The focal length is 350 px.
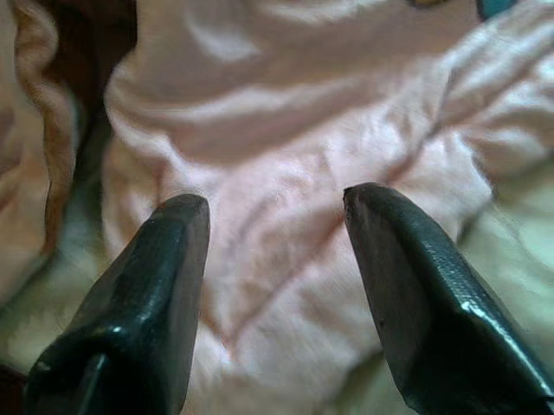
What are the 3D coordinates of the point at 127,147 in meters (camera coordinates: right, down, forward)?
(-0.069, -0.027, 0.163)

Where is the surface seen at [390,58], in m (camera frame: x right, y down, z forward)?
(0.063, -0.078, 0.185)

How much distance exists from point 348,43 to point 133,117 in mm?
114

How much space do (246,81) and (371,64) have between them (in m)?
0.069

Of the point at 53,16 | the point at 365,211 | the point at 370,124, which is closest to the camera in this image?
the point at 365,211

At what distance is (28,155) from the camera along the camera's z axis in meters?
0.162

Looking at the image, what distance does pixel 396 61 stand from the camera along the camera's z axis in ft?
0.607

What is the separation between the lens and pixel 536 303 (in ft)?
0.523

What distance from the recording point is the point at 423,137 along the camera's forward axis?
17.6cm

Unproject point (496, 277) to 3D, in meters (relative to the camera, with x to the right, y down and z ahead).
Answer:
(0.108, 0.035, 0.166)

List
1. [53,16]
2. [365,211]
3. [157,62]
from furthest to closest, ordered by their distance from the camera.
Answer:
[157,62]
[53,16]
[365,211]

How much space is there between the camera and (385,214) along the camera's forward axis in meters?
0.075

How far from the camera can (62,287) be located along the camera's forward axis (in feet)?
0.583

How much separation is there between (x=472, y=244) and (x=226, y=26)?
0.515ft

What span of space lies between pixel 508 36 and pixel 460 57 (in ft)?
0.096

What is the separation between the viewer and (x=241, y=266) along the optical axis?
6.04 inches

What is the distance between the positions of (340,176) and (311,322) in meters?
0.071

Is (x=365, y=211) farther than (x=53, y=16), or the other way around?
(x=53, y=16)

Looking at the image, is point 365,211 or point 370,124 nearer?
point 365,211

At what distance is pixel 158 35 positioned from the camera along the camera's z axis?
0.155 metres

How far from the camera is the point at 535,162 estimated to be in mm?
170

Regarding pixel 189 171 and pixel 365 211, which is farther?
pixel 189 171

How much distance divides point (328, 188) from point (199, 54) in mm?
87
